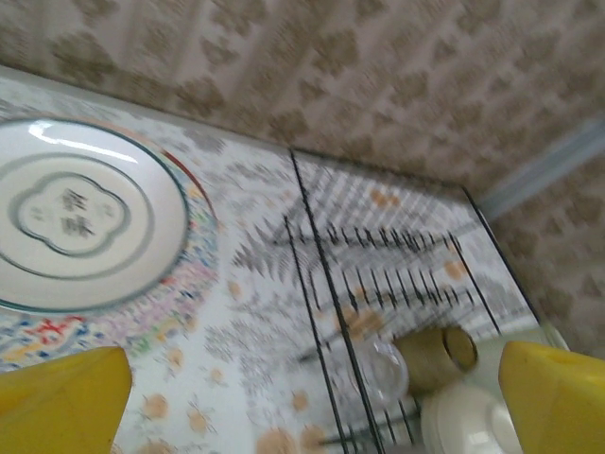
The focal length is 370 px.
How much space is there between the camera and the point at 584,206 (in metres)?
0.73

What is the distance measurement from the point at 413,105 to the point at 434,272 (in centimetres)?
27.8

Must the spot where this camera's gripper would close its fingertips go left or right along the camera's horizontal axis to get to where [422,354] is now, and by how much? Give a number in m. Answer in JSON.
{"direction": "right", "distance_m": 0.121}

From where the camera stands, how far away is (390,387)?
12.29 inches

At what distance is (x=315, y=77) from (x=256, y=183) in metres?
0.17

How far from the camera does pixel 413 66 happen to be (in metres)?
0.53

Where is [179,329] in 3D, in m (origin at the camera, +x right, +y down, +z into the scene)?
(-0.120, 0.096, 0.347)

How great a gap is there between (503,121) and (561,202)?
24.6cm

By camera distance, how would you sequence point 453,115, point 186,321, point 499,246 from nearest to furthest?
point 186,321 → point 453,115 → point 499,246

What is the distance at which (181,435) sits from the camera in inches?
11.82

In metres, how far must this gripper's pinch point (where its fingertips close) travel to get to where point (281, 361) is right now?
0.31

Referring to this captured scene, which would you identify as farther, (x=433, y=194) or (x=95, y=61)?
(x=433, y=194)

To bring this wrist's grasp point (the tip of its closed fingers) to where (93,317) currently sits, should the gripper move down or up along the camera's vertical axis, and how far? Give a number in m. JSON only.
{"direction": "down", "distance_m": 0.039}

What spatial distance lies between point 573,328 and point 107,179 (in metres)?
0.84

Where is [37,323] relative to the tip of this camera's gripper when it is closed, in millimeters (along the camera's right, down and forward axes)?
(-206, 38, 184)

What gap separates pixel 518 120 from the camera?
67.4 cm

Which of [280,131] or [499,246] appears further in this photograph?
[499,246]

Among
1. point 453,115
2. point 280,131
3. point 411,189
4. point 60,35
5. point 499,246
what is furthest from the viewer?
point 499,246

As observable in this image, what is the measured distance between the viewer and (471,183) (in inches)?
32.41

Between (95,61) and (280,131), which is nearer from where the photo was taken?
(95,61)

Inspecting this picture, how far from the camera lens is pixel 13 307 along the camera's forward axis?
26.5cm

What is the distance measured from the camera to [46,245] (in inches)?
12.10

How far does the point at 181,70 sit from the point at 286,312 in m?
0.33

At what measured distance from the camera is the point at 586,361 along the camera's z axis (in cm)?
7.7

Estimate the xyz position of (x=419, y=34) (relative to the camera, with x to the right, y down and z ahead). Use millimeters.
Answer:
(153, -259, 491)

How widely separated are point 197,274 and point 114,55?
29.1 cm

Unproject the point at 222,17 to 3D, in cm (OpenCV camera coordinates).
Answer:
(-9.7, -24.5, 42.5)
